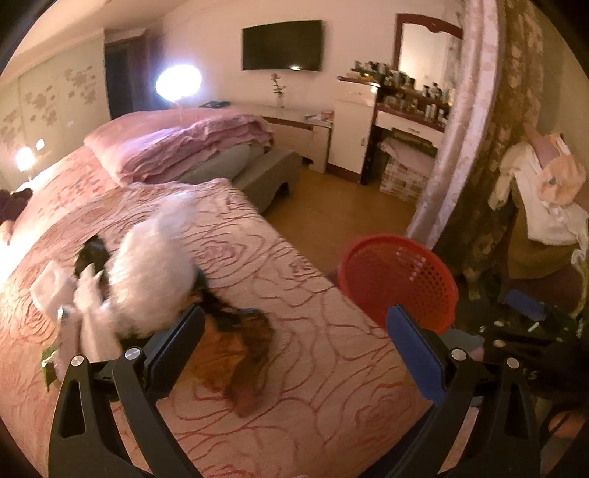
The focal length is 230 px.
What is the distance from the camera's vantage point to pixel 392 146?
1.442 meters

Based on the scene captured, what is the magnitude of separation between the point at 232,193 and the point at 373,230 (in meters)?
1.069

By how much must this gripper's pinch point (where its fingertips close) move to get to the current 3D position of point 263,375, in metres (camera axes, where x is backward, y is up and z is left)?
(-0.042, -0.078, 0.027)

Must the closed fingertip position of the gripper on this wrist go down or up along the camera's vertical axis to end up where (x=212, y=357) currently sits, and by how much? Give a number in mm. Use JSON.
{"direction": "down", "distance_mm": 43}

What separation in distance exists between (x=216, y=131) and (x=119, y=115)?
3173 mm

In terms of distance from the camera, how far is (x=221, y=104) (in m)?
2.153

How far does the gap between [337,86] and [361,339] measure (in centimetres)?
160.8

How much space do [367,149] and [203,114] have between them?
3.697ft

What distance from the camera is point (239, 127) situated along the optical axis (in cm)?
101.1

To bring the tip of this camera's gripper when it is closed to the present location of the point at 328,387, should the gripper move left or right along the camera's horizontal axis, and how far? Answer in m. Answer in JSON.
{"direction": "right", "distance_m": 0.030}

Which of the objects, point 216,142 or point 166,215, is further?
point 216,142

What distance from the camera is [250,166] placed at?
3.794 ft

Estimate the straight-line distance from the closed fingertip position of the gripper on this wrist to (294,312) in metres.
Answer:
0.098

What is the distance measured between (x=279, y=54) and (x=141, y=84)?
2528 millimetres

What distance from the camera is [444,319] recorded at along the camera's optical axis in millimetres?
278

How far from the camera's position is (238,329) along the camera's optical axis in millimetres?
146

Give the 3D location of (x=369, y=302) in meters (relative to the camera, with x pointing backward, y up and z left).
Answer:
(-0.452, -0.122, -0.158)

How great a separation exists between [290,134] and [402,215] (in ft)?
3.524

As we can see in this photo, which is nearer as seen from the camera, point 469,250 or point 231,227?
point 231,227

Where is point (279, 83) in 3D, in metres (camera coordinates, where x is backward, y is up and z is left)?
(-1.727, 1.503, 0.137)

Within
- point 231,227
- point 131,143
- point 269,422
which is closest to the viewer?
point 269,422

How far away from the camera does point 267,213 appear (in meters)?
1.327

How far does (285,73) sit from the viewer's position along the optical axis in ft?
5.766

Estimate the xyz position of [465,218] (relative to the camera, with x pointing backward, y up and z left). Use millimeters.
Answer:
(-755, 112, -719)

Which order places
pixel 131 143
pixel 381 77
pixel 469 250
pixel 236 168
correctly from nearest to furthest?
pixel 131 143 < pixel 469 250 < pixel 236 168 < pixel 381 77

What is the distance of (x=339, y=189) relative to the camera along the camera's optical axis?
5.213 ft

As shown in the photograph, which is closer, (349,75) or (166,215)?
(166,215)
